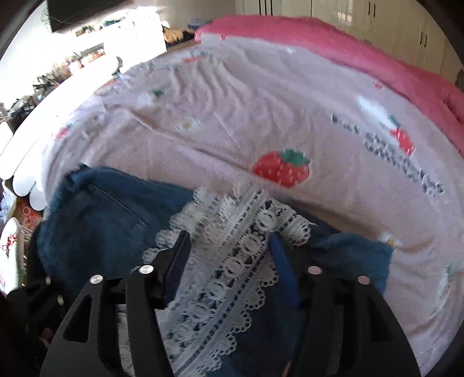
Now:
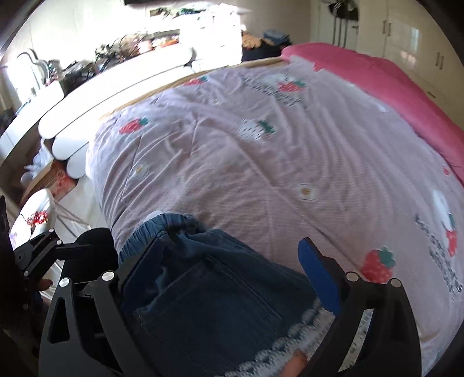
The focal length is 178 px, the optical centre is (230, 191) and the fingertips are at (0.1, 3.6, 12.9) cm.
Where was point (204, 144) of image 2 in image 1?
[110, 123]
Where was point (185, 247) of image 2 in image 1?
[74, 183]
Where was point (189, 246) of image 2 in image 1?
[77, 181]
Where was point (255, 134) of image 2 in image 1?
[148, 100]
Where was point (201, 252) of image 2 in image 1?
[85, 183]
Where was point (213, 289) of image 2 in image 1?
[92, 210]
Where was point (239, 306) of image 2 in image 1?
[111, 222]
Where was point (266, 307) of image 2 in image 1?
[133, 217]
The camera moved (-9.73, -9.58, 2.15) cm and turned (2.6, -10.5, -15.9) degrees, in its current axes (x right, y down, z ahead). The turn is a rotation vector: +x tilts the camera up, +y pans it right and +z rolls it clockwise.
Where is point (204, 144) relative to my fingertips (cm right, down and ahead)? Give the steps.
Match in image 1: (110, 123)
Lens distortion: too large to triangulate
Depth by eye ≈ 29.4 cm
Right of the camera ≈ -4.4 cm
Down from the camera ≈ -7.9 cm
From the fingertips = (right, down, depth) - fingertips = (-4.4, -7.9, 29.4) - (0.1, 3.6, 12.9) = (-4.5, -11.5, 16.5) cm
Between the fingers? no
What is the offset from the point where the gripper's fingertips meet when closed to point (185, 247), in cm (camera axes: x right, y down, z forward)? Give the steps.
Match in image 1: (74, 183)
Lens distortion: too large to triangulate
Depth by eye ≈ 14.8 cm
Right of the camera ≈ -4.0 cm
Down from the camera ≈ 5.0 cm
From the fingertips = (right, down, depth) - fingertips = (-4.0, 5.0, 14.8) - (0.1, 3.6, 12.9) = (-4.1, 1.4, 1.9) cm
Between the fingers? no
